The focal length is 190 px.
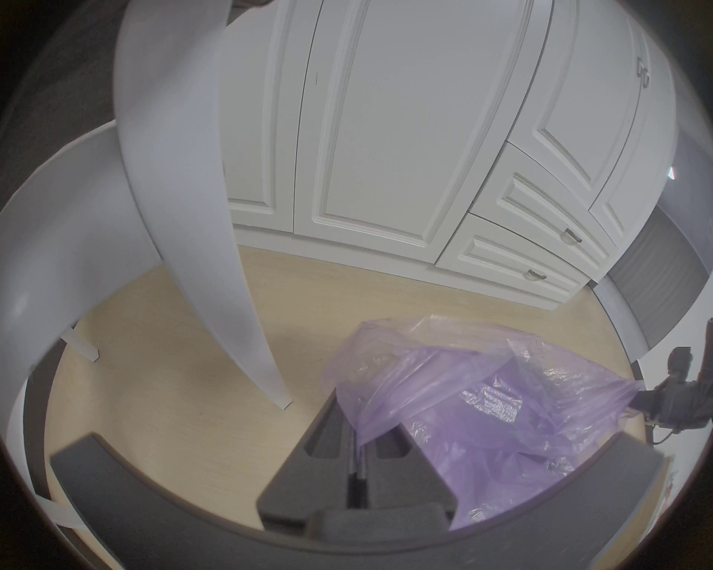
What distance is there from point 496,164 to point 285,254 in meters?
0.583

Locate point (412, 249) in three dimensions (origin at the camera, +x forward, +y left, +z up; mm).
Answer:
(503, -150, 95)

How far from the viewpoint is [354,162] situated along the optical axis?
347 mm

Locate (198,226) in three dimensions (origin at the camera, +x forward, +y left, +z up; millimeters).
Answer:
(45, 46, 17)

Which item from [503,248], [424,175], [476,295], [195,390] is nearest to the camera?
[195,390]

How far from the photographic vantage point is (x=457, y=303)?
574 mm

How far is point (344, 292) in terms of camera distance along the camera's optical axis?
504 mm

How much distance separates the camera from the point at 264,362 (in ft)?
0.426

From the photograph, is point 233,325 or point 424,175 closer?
point 233,325

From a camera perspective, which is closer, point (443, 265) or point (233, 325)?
point (233, 325)

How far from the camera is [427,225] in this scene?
444mm

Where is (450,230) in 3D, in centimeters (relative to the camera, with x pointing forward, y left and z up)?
(44.7, -23.8, 13.8)

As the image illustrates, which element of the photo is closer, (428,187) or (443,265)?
(428,187)

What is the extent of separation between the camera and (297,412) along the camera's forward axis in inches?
11.60

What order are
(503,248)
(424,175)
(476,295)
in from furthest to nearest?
(476,295)
(503,248)
(424,175)

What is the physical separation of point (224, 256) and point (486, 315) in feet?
2.335

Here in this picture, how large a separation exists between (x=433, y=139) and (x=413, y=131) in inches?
1.61

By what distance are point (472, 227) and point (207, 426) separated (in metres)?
0.704

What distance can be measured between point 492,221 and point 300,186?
0.470 metres

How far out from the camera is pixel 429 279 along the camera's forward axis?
592 mm

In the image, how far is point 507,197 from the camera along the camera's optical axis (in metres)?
0.357

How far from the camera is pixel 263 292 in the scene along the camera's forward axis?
0.447 meters

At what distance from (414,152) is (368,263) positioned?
1.044 ft
